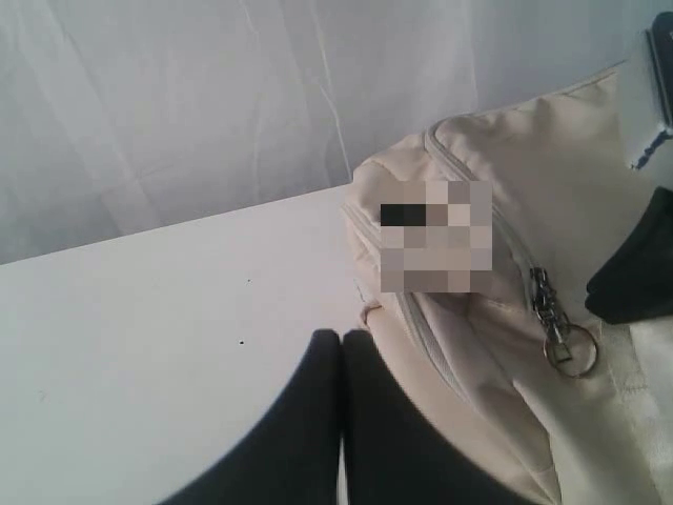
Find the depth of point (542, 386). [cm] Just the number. 29.2
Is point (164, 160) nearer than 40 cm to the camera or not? Nope
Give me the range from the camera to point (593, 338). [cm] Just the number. 29.4
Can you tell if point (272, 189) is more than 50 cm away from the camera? Yep
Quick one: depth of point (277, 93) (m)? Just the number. 0.750
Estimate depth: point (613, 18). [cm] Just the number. 77.0
